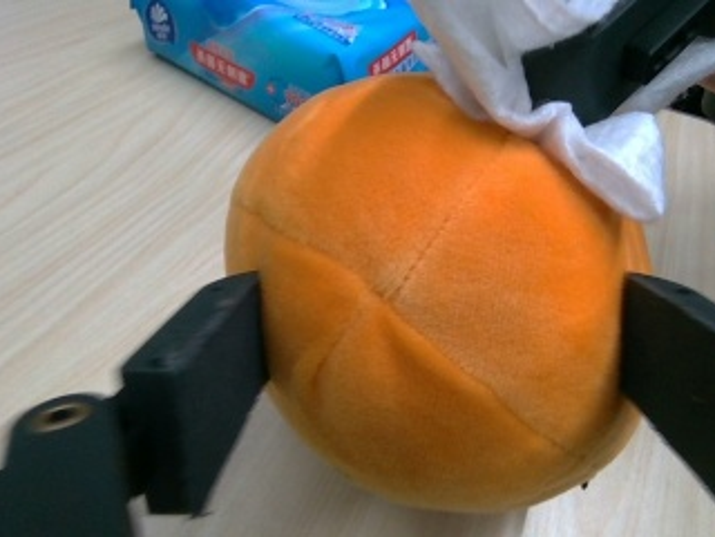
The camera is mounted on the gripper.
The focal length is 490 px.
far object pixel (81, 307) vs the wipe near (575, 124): pixel (81, 307)
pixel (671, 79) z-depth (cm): 9.2
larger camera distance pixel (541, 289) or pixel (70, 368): pixel (70, 368)
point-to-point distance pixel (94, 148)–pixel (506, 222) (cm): 28.6
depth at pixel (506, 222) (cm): 7.6
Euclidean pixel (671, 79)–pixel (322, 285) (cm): 8.0
